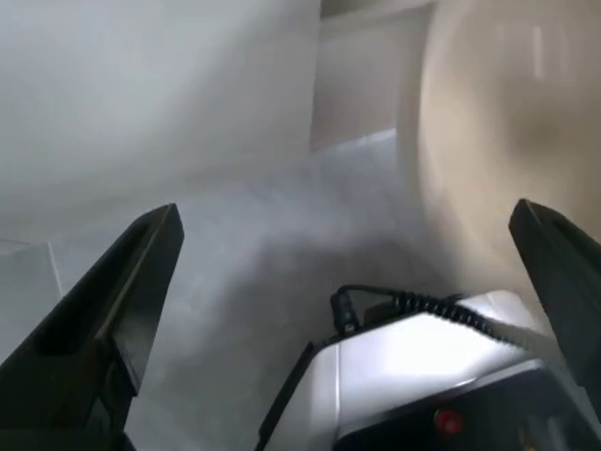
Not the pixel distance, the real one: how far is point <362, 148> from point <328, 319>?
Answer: About 28.9 centimetres apart.
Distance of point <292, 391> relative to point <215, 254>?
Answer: It comes to 30.7 centimetres.
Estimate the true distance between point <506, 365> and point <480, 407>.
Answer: Straight line: 5.5 centimetres.
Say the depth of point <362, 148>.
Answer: Point <362, 148> sits about 75.1 centimetres away.
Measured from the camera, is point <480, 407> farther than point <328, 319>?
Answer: No.
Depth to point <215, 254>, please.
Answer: Somewhere near 71.9 centimetres.
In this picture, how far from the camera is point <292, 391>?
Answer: The depth is 47.2 centimetres.
